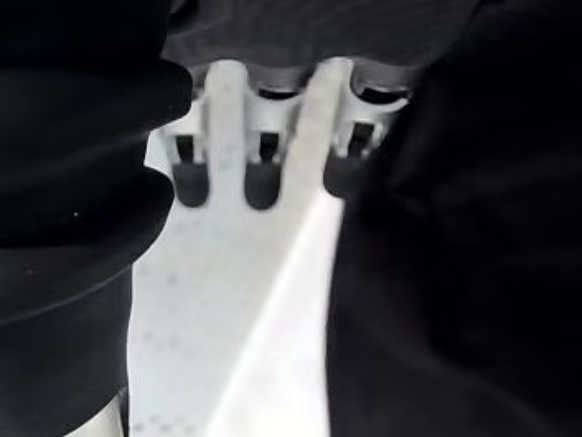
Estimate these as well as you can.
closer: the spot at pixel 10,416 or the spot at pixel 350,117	The spot at pixel 10,416
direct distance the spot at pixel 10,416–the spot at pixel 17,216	2.7 cm
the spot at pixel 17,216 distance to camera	4.8 cm
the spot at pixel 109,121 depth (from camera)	4.9 cm
